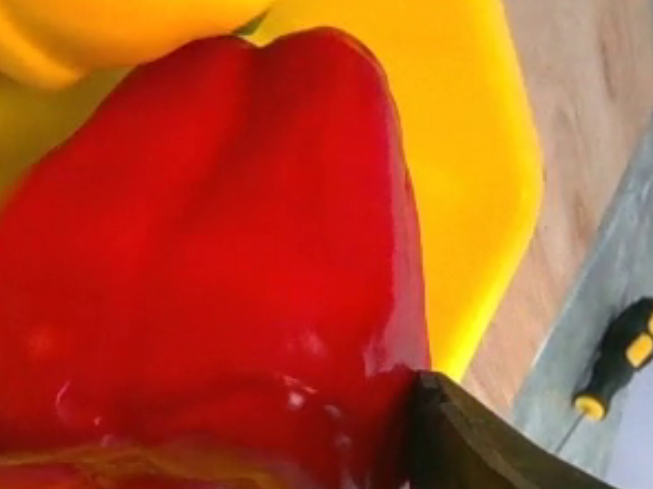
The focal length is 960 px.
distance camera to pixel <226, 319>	4.8 inches.
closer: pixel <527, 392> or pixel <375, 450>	Pixel <375, 450>.
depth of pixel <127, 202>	5.1 inches.
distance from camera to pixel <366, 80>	6.0 inches.
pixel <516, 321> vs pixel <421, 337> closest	Pixel <421, 337>.
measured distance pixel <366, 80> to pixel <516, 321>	10.3 inches.
